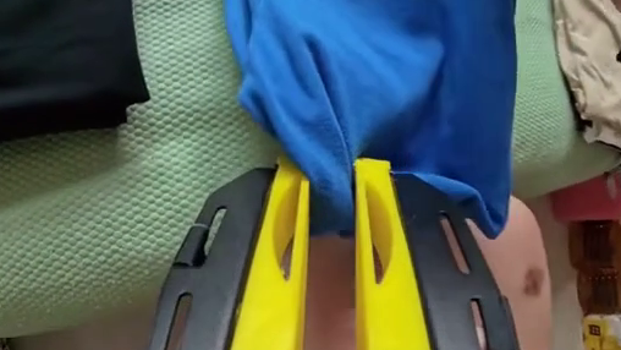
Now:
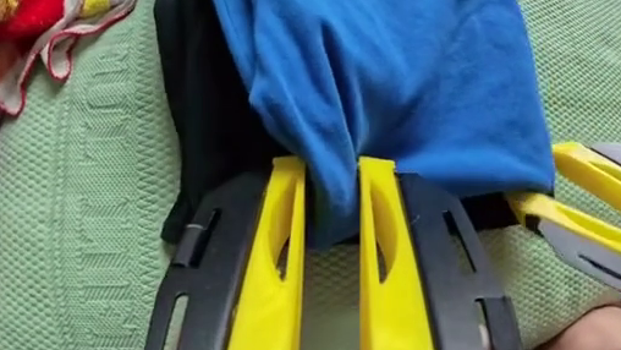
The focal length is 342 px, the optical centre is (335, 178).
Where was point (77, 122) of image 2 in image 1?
out of view
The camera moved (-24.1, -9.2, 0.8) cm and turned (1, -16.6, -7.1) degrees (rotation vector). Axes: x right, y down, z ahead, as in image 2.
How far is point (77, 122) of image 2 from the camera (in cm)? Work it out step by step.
Same point in image 1: out of view, so can't triangulate
Depth by eye ≈ 22.8 cm
